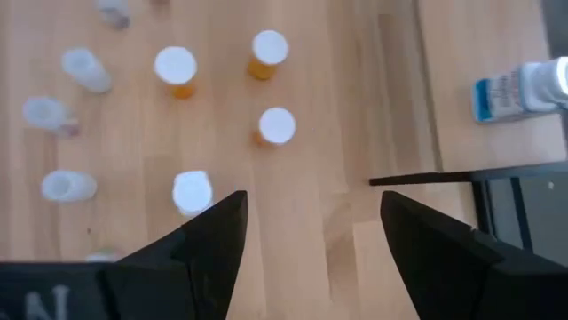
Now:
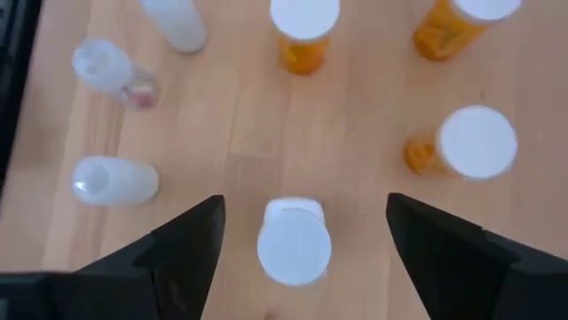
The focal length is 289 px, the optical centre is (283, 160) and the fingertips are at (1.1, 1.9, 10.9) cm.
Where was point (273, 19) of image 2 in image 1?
[159, 73]
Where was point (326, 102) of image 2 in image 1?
[202, 114]
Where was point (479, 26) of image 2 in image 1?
[273, 66]
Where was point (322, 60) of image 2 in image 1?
[195, 89]
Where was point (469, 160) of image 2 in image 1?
[275, 135]
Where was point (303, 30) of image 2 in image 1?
[178, 79]
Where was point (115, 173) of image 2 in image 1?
[74, 180]
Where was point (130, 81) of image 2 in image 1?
[65, 120]
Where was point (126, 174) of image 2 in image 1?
[79, 180]
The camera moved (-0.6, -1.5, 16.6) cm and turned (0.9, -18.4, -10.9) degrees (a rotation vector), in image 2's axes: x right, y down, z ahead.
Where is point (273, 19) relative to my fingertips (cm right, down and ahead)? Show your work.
Same point in image 1: (159, 73)
Lens distortion: small
With the camera's turn undone = (159, 73) rotated by (-0.9, 18.4, 10.9) degrees = (275, 72)
Disparity in y = 72 - 19 = 53 px
Pixels from centre = 72 - 160 = -88 px
Depth = (focal length * move down - pixels from centre * move ahead) / disparity = (289 * (-1.5) - (-88) * 16.6) / 53 = (-433.5 - (-1460.8)) / 53 = 1027.3 / 53 = 19.4 cm
Right of the camera = (x - centre x) * depth / focal length = (273 - 283) * 19.4 / 289 = -0.7 cm
Down from the camera = (y - centre y) * depth / focal length = (19 - 160) * 19.4 / 289 = -9.5 cm
Offset = (right, down, depth) - fingertips = (-0.7, -9.5, 19.4) - (1.1, 1.9, 10.9) = (-1.8, -11.4, 8.5) cm
Would closing now pinch that exact spot? no
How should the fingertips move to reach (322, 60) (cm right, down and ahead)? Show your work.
Same point in image 1: (195, 89)
Lens distortion: small
With the camera's turn undone = (195, 89) rotated by (-0.9, 18.4, 10.9) degrees = (304, 90)
Disparity in y = 90 - 60 = 30 px
Pixels from centre = 90 - 160 = -70 px
Depth = (focal length * move down - pixels from centre * move ahead) / disparity = (289 * (-1.5) - (-70) * 16.6) / 30 = (-433.5 - (-1162)) / 30 = 728.5 / 30 = 24.3 cm
Right of the camera = (x - centre x) * depth / focal length = (322 - 283) * 24.3 / 289 = 3.3 cm
Down from the camera = (y - centre y) * depth / focal length = (60 - 160) * 24.3 / 289 = -8.4 cm
Offset = (right, down, depth) - fingertips = (3.3, -8.4, 24.3) - (1.1, 1.9, 10.9) = (2.2, -10.3, 13.4) cm
Would closing now pinch that exact spot? no
